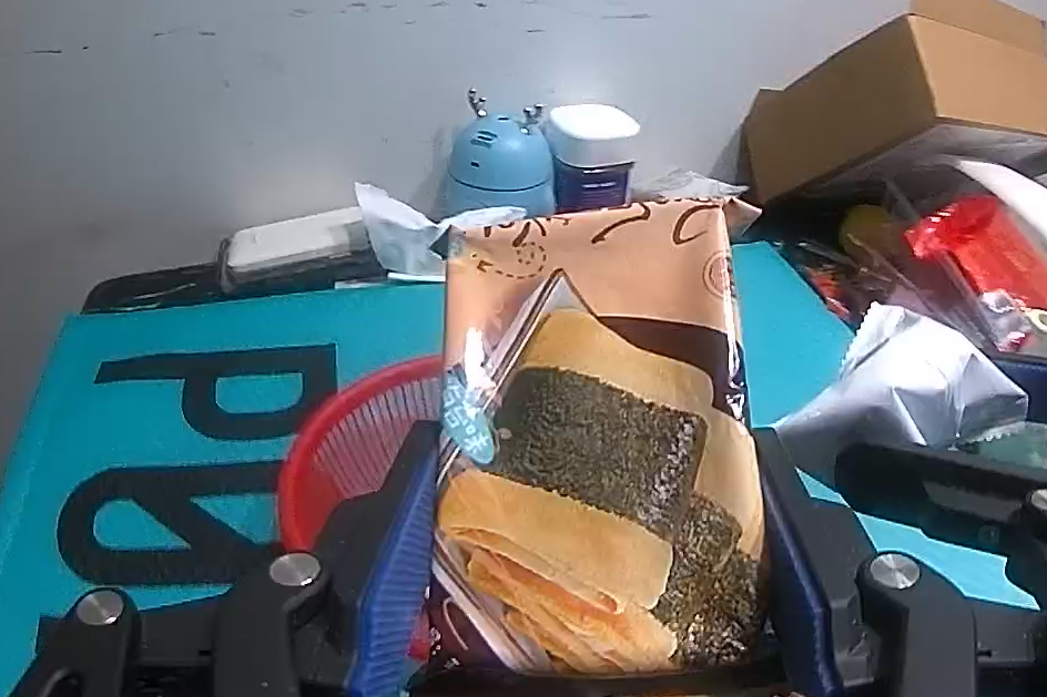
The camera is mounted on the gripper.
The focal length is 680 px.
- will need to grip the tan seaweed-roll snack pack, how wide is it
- Approx. 4.9 centimeters
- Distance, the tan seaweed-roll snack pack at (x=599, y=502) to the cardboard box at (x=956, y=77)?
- Approx. 48.7 centimeters
